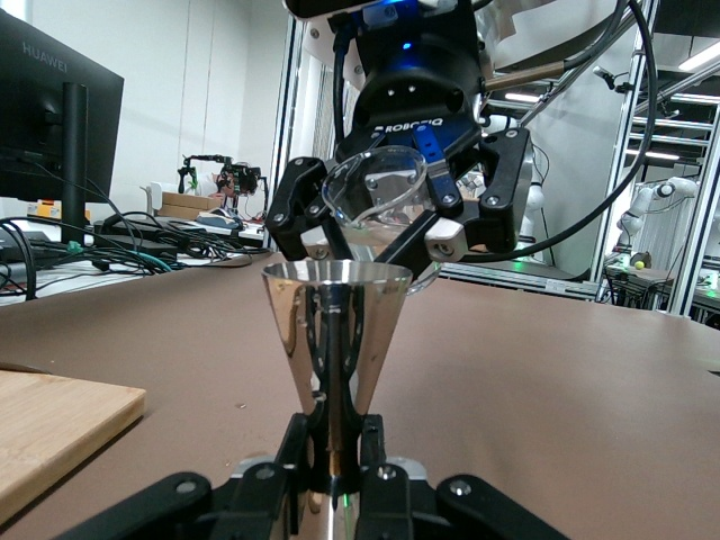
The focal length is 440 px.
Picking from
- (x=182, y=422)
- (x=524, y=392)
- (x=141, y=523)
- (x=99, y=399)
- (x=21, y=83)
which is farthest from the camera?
(x=21, y=83)

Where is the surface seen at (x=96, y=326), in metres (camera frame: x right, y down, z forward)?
(-0.298, 0.058, 0.482)

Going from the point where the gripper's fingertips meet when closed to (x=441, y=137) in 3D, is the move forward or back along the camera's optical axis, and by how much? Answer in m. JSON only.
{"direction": "forward", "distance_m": 0.074}

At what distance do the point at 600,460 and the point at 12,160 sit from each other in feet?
3.33

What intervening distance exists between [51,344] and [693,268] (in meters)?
1.43

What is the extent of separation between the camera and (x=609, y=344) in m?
0.74

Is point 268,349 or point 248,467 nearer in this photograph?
point 248,467

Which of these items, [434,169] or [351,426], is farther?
[434,169]

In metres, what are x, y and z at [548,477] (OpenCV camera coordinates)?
(0.131, 0.144, 0.307)

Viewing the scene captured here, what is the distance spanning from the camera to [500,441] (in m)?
0.35

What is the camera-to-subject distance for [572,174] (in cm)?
234.0

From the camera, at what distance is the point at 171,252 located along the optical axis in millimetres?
989

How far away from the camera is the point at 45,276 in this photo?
0.67 m

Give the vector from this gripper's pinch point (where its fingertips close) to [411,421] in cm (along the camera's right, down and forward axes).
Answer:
(5.0, 6.1, 20.1)

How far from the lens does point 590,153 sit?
7.016ft

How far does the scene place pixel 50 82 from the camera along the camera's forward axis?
847 millimetres

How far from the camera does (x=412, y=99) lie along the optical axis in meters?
0.25

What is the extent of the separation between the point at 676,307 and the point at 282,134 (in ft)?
3.99

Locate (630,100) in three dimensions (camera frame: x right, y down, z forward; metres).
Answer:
(1.077, -0.703, 1.744)

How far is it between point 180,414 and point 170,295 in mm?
391

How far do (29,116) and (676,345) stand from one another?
129.1 centimetres

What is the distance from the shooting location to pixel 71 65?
0.90m

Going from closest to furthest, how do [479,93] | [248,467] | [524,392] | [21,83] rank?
[248,467] < [479,93] < [524,392] < [21,83]

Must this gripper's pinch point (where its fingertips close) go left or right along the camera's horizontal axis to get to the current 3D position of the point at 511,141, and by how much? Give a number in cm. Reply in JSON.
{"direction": "right", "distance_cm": 8.8}

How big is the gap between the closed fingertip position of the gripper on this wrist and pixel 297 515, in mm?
37

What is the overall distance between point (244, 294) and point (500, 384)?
0.46 m

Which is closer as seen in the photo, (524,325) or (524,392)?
(524,392)
